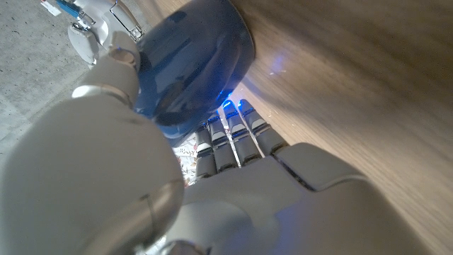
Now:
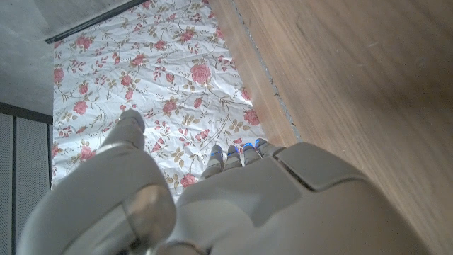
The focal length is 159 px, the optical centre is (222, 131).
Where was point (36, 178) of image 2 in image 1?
out of view
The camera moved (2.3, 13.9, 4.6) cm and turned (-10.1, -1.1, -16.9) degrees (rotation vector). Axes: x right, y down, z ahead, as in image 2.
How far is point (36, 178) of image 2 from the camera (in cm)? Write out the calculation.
Match in image 1: out of view, so can't triangulate
Depth by eye ≈ 111.8 cm
